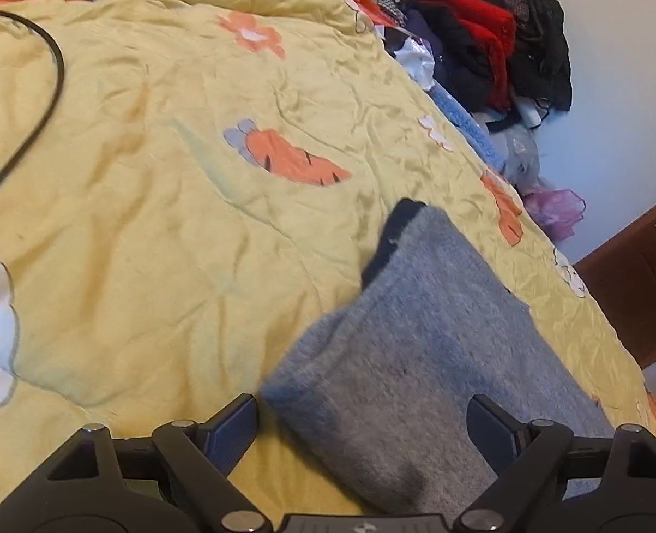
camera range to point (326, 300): 21cm
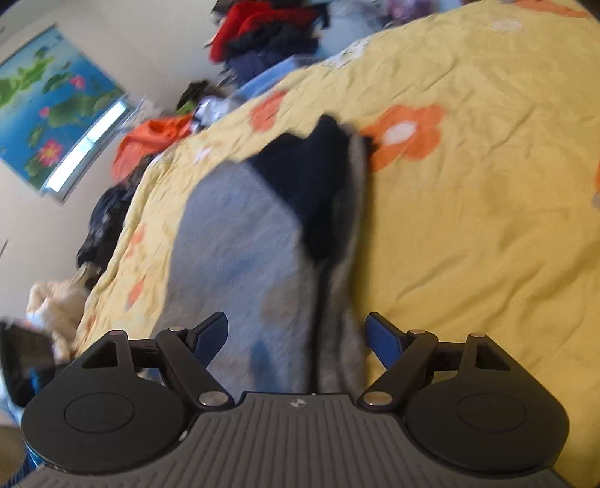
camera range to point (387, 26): 122cm
